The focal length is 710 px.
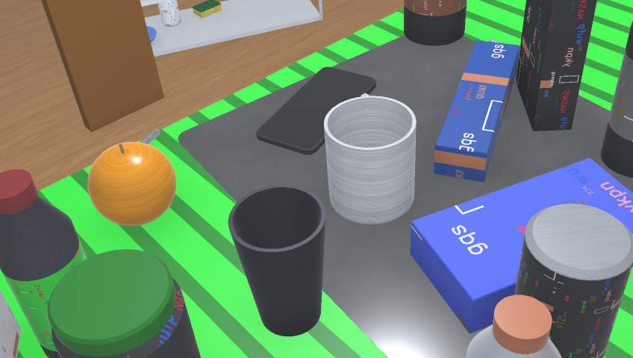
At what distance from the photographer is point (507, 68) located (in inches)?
29.55

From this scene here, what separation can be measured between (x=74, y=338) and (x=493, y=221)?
0.333m

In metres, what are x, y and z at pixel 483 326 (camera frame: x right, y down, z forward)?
(0.126, 0.112, 0.537)

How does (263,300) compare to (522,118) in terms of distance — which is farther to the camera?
(522,118)

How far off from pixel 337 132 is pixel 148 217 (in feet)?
0.611

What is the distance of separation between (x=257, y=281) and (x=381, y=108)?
220mm

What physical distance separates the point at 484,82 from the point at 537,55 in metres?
0.063

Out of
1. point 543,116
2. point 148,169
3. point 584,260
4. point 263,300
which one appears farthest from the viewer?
point 543,116

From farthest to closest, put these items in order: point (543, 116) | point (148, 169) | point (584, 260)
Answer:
1. point (543, 116)
2. point (148, 169)
3. point (584, 260)

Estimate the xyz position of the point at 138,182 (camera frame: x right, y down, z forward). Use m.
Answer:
(-0.153, 0.003, 0.610)

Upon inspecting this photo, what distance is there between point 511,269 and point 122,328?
288mm

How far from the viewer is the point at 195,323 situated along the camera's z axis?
22.19 inches

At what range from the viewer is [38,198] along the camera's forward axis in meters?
0.477

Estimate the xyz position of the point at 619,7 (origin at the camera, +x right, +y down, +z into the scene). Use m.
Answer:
(0.387, -0.219, 0.906)

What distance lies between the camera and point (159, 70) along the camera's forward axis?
2559 millimetres

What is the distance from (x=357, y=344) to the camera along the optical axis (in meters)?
0.537

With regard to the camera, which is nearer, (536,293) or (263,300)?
(536,293)

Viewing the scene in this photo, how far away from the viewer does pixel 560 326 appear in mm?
450

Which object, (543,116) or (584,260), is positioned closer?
(584,260)

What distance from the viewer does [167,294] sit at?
1.357ft

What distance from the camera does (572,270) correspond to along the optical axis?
42.0cm

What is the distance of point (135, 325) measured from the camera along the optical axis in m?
0.397

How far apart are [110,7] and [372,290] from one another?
1.796 meters
